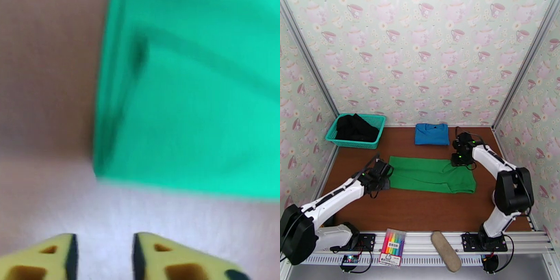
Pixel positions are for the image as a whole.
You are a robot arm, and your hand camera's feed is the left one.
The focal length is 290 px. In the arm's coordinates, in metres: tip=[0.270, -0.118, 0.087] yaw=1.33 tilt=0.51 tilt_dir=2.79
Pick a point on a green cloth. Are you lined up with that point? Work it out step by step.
Green cloth: at (231, 87)
Where the gripper would land: (105, 182)
Offset right in the image ≈ 0.079 m
Offset up in the image ≈ 0.056 m
Image right, in the arm's axes = (cos(yaw), sin(yaw)) = (cos(1.33), sin(1.33)) = (0.238, 0.971)
Image up, in the arm's axes = (-sin(yaw), cos(yaw)) = (-0.971, 0.238)
Move = offset right × image right + offset up × image up = 0.079 × (0.238, 0.971) + 0.056 × (-0.971, 0.238) = (-0.036, 0.090) m
Target = tip + move = (0.270, -0.118) + (-0.036, 0.090) = (0.234, -0.028) m
Length of the move = √((-0.036)² + 0.090²) = 0.097 m
Lined up (within 0.02 m)? 0.097 ≥ 0.02, so no
